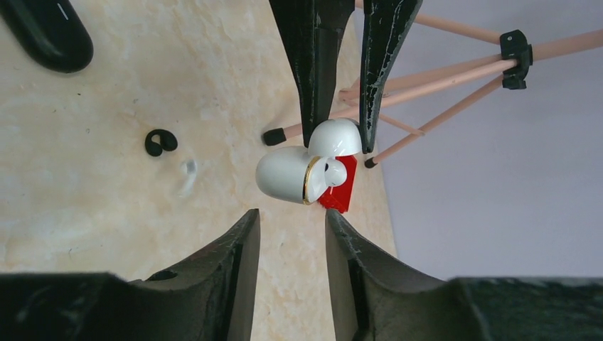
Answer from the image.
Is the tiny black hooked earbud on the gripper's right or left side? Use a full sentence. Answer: Compared with the jaws, the tiny black hooked earbud is off to the left.
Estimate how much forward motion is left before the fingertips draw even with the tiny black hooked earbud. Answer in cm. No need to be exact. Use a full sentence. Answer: The gripper's remaining advance to be level with the tiny black hooked earbud is 11 centimetres.
